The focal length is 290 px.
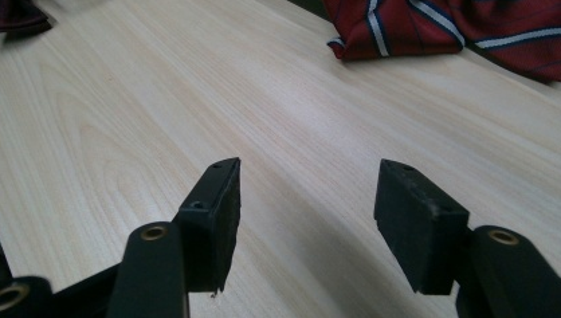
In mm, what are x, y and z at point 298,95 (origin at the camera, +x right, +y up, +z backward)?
(10, 36, -168)

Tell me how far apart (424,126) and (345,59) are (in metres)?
0.06

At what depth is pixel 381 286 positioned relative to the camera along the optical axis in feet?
0.40

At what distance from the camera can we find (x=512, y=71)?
15.0cm

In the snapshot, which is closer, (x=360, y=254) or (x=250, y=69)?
(x=360, y=254)

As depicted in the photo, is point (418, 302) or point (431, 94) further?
point (431, 94)

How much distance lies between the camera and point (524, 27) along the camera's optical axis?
0.15m

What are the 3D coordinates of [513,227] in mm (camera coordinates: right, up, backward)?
(98, -29, -122)

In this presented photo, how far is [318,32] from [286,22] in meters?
0.03

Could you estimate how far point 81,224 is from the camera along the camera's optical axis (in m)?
0.16

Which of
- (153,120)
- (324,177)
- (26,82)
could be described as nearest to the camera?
(324,177)

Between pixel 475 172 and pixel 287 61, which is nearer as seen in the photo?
pixel 475 172

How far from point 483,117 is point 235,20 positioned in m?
0.17

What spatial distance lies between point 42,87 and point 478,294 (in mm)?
276

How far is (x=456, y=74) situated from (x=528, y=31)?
3.8 cm

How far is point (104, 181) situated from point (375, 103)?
15.9cm

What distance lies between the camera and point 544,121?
0.14m

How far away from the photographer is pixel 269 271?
131 millimetres

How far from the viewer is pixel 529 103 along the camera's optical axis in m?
0.14

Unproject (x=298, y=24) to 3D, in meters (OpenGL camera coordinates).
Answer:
(0.012, 0.089, -0.192)

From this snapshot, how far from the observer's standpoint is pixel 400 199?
0.08 m

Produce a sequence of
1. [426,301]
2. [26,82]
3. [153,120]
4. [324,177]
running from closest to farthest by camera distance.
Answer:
[426,301], [324,177], [153,120], [26,82]

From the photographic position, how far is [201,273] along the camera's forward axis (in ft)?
0.24
